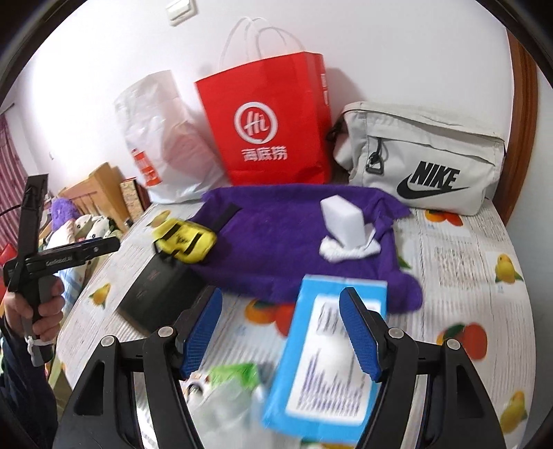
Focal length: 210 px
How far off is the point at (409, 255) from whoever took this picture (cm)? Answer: 27.6cm.
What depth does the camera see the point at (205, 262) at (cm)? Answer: 33.6cm.
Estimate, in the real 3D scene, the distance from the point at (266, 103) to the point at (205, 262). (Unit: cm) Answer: 29.0cm.
